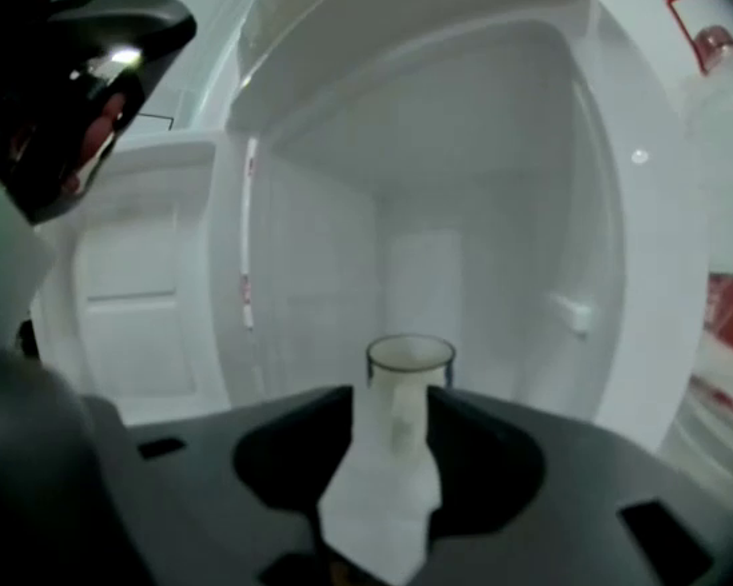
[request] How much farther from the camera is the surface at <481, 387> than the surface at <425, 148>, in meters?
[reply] The front-to-back separation from the surface at <425, 148> back to the surface at <481, 387> is 0.054 m.
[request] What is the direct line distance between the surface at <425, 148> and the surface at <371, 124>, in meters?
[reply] As the crow flies, the surface at <425, 148> to the surface at <371, 124> is 0.060 m.
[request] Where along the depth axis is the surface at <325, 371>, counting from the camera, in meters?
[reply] The surface at <325, 371> sits 0.237 m from the camera.
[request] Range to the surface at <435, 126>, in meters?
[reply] From the lens, the surface at <435, 126> is about 0.139 m away.
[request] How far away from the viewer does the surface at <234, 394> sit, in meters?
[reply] In this image, the depth of the surface at <234, 394> is roughly 0.188 m.
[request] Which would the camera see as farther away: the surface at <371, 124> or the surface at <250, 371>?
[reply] Checking the surface at <371, 124> against the surface at <250, 371>, the farther from the camera turns out to be the surface at <250, 371>.
